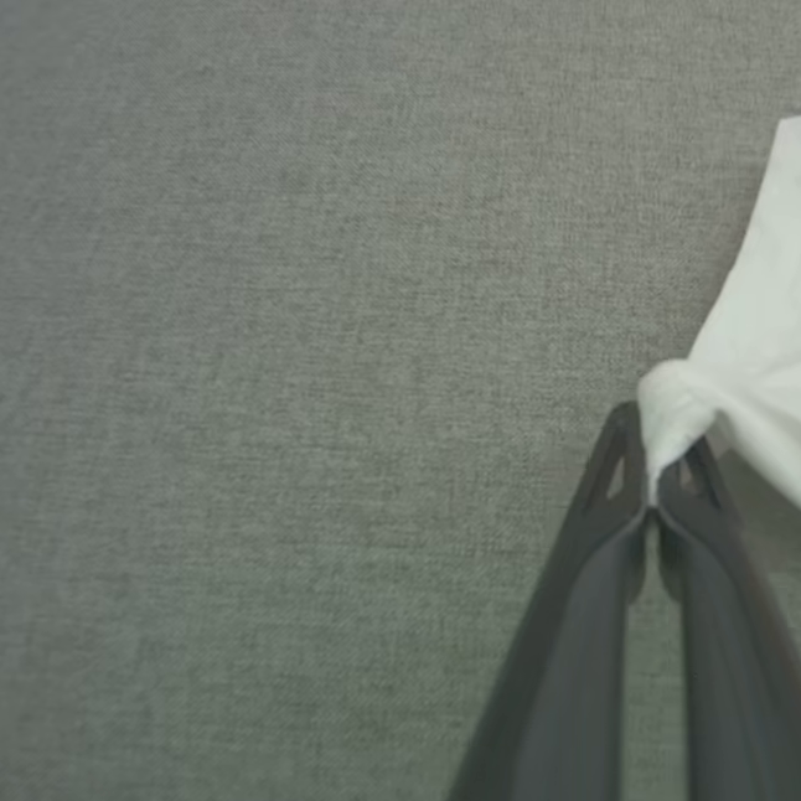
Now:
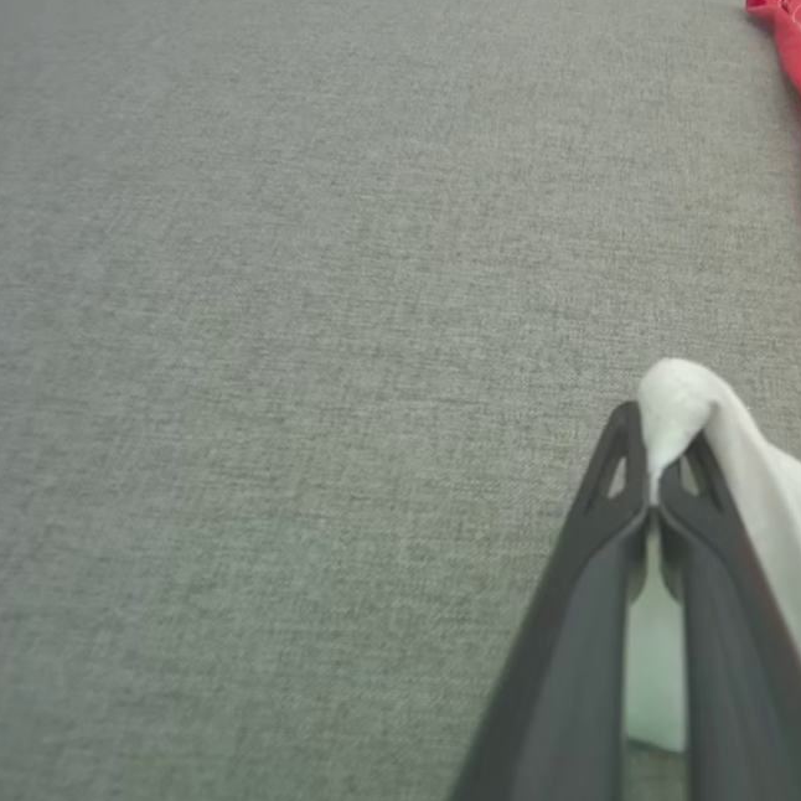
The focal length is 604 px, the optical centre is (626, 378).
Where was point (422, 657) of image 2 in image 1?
[660, 238]
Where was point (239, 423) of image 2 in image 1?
[483, 96]
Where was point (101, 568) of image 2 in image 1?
[406, 188]
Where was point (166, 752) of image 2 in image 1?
[487, 294]
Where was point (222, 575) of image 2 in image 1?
[499, 191]
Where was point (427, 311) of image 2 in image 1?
[611, 19]
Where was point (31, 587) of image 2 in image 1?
[356, 201]
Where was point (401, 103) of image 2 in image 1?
out of view
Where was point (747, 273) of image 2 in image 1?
out of view
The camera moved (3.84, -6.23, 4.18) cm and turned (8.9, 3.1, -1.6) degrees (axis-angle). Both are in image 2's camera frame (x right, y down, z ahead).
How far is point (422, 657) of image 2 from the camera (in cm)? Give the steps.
Same point in image 1: (660, 238)
Lens distortion: small
Without the rotation = (660, 238) rotated by (-8.9, -3.1, 1.6) degrees = (629, 335)
Disparity in y = 335 - 657 = -322 px
Pixels from centre = 335 - 378 = -43 px
Depth = (focal length × move down - pixels from centre × move ahead) / disparity = (604 × (-6.23) - (-43) × 4.18) / (-322) = (-3762.92 - (-179.74)) / (-322) = -3583.18 / (-322) = 11.1 cm
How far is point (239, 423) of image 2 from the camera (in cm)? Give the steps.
Same point in image 1: (483, 96)
Lens distortion: small
Without the rotation = (483, 96) rotated by (-8.9, -3.1, 1.6) degrees = (464, 196)
Disparity in y = 196 - 423 = -227 px
Pixels from centre = 196 - 378 = -182 px
Depth = (focal length × move down - pixels from centre × move ahead) / disparity = (604 × (-6.23) - (-182) × 4.18) / (-227) = (-3762.92 - (-760.76)) / (-227) = -3002.16 / (-227) = 13.2 cm
